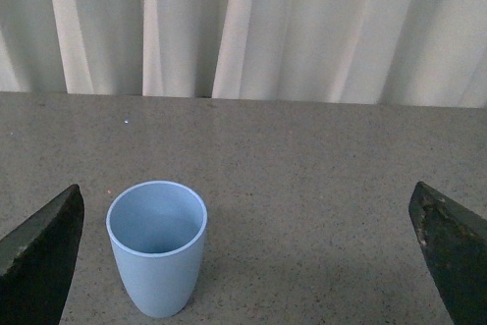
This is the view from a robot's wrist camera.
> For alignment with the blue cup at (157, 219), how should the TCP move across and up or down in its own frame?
Left: 2.0 inches, then down: 7.4 inches.
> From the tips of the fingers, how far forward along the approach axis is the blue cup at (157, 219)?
7.1 inches.
